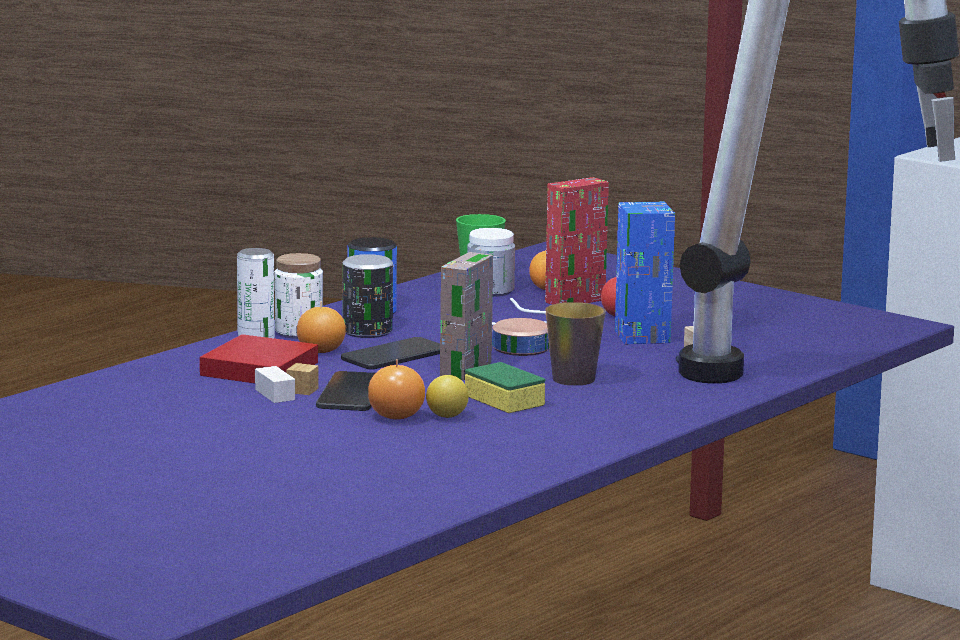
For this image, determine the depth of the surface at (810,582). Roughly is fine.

Depth: 5.3 m.

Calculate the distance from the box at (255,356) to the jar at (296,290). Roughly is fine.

My estimate is 0.2 m.

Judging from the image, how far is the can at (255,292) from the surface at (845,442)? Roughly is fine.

Around 2.6 m, point to point.

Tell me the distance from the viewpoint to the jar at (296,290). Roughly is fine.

Roughly 3.8 m.

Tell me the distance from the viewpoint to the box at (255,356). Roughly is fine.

3.7 m.

